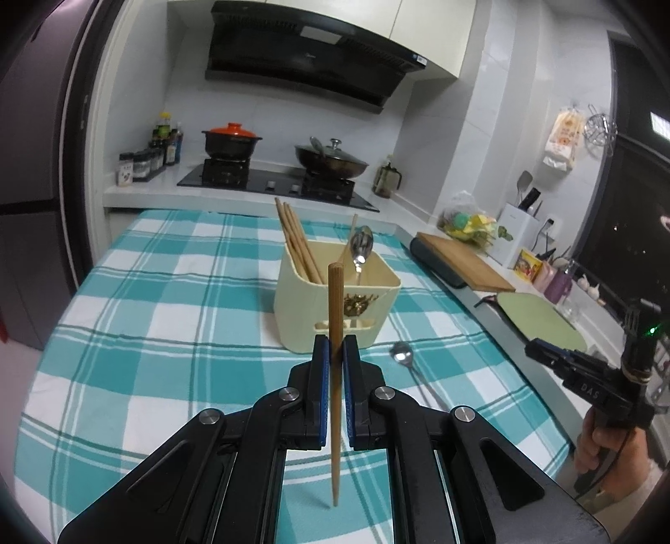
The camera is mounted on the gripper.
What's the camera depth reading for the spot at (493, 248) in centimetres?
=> 93.6cm
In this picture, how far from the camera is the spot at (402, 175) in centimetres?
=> 125.6cm
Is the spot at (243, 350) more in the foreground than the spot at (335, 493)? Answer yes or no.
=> no
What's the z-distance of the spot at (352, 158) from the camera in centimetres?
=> 96.3cm
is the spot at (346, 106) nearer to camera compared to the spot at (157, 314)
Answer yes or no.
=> no
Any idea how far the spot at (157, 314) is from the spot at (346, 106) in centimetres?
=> 127.5cm
